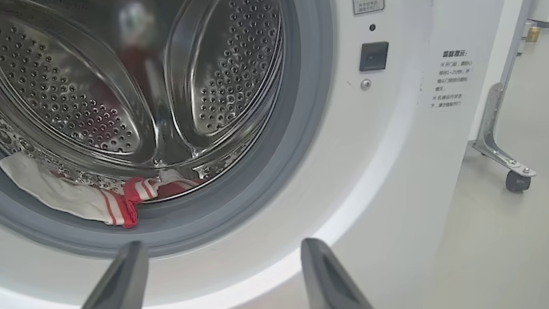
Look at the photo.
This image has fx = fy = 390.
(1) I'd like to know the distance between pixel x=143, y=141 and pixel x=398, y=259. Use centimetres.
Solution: 27.7
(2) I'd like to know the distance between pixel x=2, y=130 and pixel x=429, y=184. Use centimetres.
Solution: 38.4
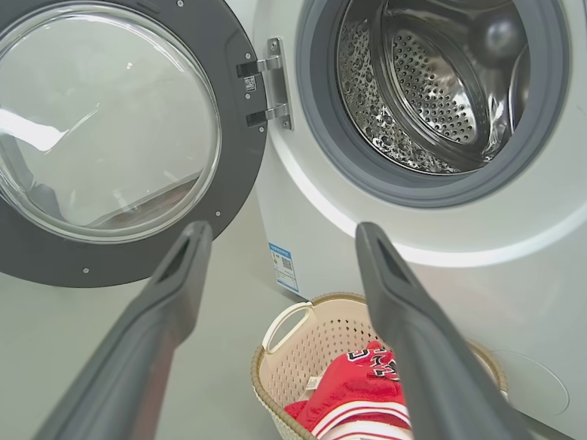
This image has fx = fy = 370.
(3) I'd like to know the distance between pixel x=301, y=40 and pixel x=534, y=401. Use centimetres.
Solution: 55.5
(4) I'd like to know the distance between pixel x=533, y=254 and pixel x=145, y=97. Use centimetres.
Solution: 46.4
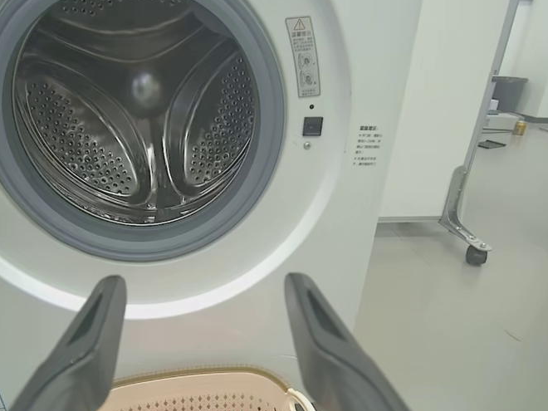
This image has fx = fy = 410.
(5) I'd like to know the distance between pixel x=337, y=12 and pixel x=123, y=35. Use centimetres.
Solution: 36.3
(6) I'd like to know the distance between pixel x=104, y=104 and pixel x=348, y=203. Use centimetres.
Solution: 46.1
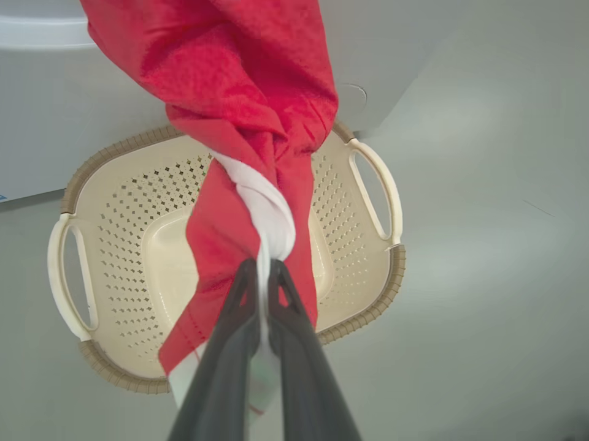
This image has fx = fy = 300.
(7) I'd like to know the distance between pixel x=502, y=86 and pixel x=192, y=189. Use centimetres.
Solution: 58.3
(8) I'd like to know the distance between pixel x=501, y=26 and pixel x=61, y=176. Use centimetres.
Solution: 83.1
